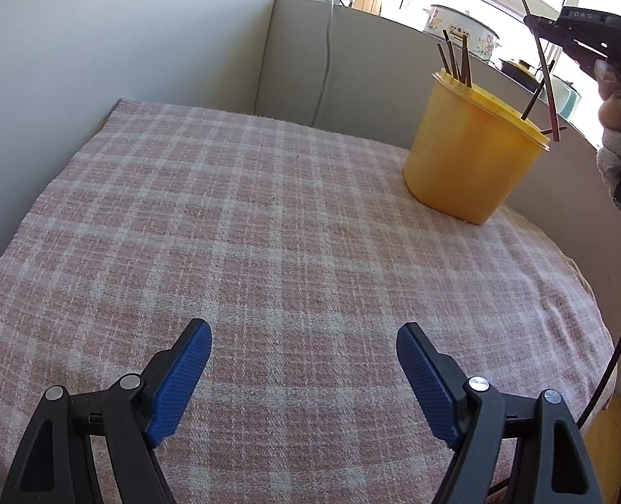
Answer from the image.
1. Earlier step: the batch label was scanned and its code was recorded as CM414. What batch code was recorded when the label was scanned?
The recorded batch code was CM414.
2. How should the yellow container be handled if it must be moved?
Grip it securely by its sides and keep it upright so that the sticks inside do not fall out.
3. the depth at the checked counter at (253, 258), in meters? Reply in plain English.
From the viewpoint of this photo, the checked counter at (253, 258) is 0.197 m away.
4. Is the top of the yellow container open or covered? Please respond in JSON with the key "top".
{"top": "open"}
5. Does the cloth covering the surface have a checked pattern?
Yes, it does.
